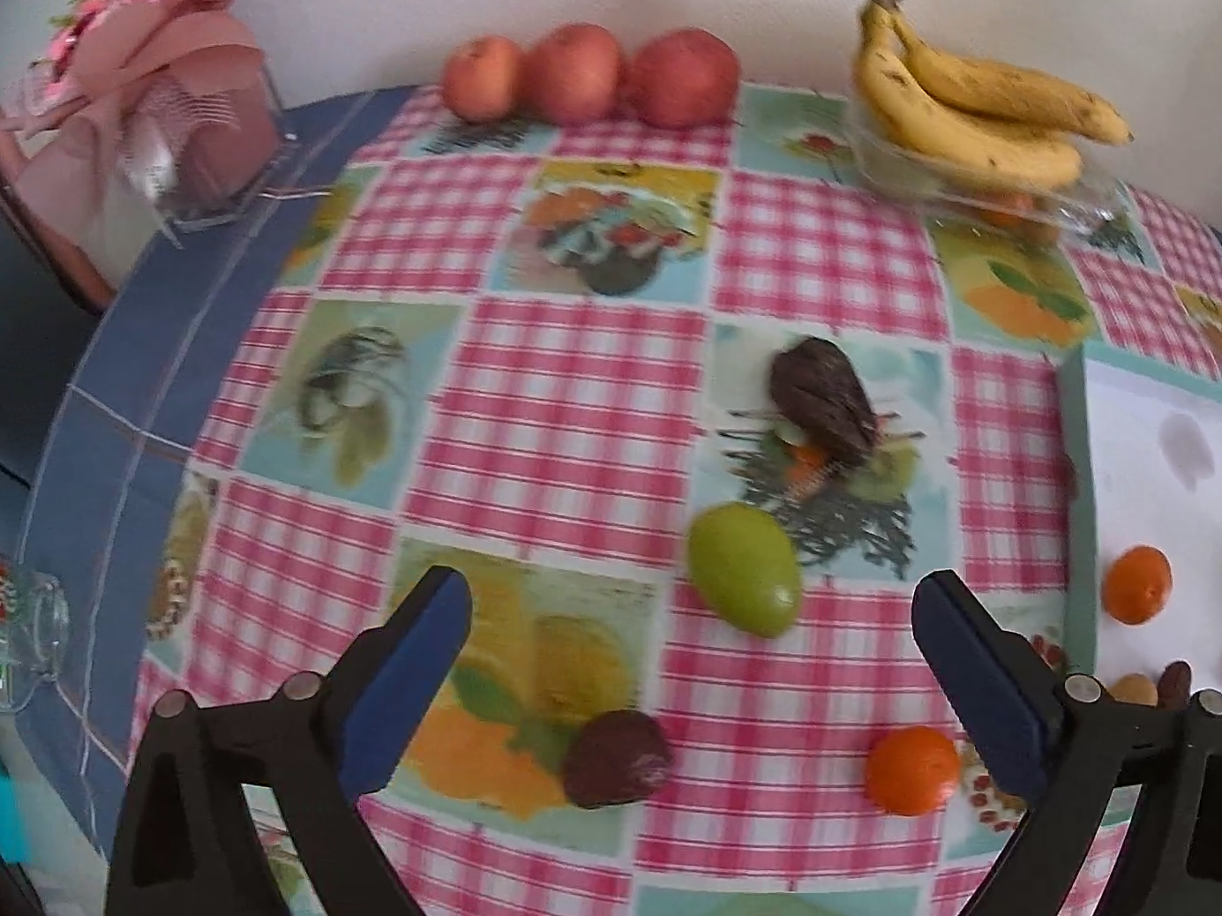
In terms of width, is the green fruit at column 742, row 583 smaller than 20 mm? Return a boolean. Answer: false
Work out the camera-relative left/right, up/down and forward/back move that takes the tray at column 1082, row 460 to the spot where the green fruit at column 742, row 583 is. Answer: 160 mm to the left, 36 mm down, 23 mm back
